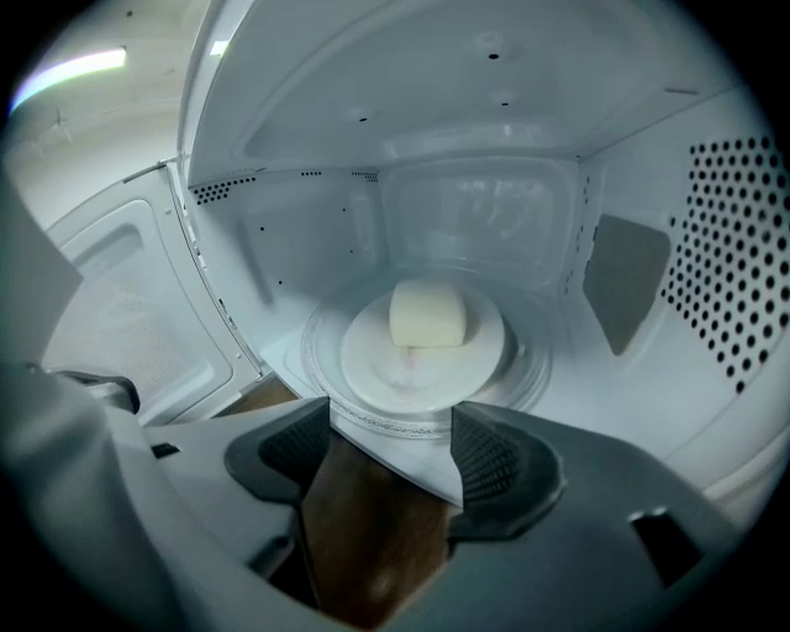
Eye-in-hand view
How wide is the pale bun, so I know how far to open the claw, in mm? Digits only. 58
the depth at the pale bun, in mm? Digits only. 138
Judging from the image, how far is the pale bun at (428, 312) from the dish at (372, 364), in mm? Digits only. 61
